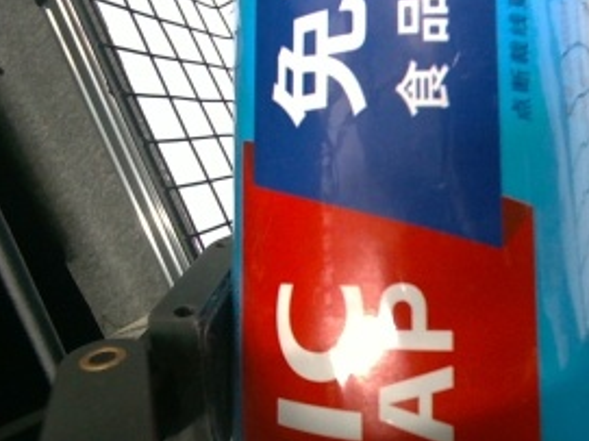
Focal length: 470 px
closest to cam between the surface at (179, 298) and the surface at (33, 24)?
the surface at (179, 298)

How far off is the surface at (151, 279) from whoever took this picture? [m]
approximately 1.25 metres

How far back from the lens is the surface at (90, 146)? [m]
approximately 1.25 metres

